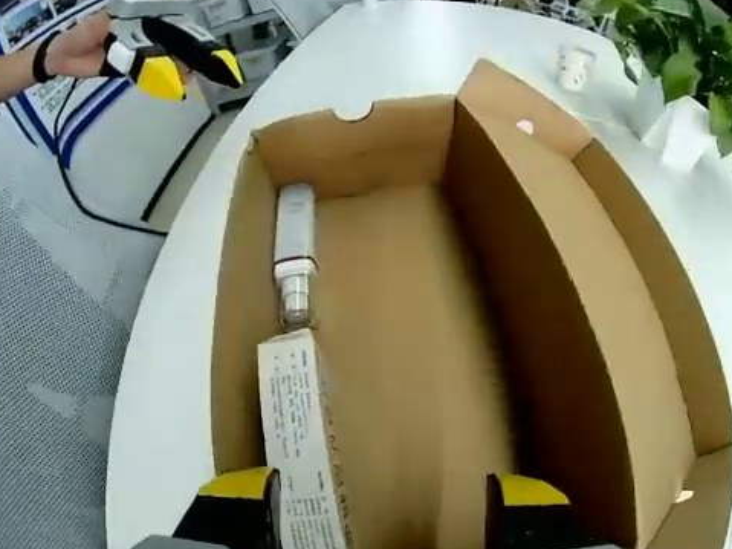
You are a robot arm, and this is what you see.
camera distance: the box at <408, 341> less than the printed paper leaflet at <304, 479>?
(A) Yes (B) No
(B) No
